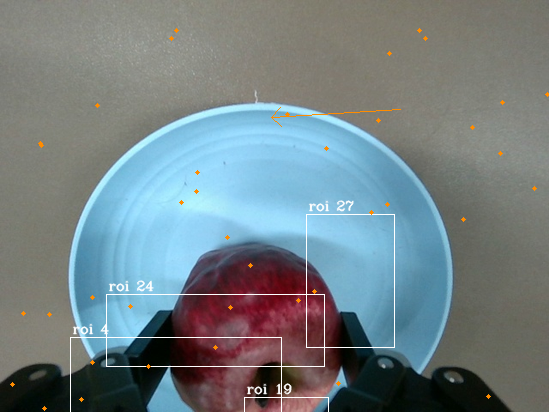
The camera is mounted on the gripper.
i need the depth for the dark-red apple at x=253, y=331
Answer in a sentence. From the look of it, the dark-red apple at x=253, y=331 is 0.118 m from the camera.
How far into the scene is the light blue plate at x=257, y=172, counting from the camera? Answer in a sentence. Measured from the camera, the light blue plate at x=257, y=172 is 0.177 m away.
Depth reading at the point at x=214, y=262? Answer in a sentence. In this image, the depth of the point at x=214, y=262 is roughly 0.152 m.
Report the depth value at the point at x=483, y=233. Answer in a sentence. Along the camera's viewing axis, the point at x=483, y=233 is 0.194 m out.
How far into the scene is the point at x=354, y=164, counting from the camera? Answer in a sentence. Relative to the camera, the point at x=354, y=164 sits at a depth of 0.168 m.
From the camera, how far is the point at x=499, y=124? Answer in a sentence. The point at x=499, y=124 appears at a camera distance of 0.178 m.
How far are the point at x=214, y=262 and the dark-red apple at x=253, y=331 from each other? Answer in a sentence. A straight line from the point at x=214, y=262 to the dark-red apple at x=253, y=331 would be 0.044 m long.
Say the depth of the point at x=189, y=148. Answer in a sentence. Relative to the camera, the point at x=189, y=148 sits at a depth of 0.163 m.
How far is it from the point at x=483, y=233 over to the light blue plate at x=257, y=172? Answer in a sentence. A straight line from the point at x=483, y=233 to the light blue plate at x=257, y=172 would be 0.137 m long.
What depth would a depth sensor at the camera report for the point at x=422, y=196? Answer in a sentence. Along the camera's viewing axis, the point at x=422, y=196 is 0.162 m out.
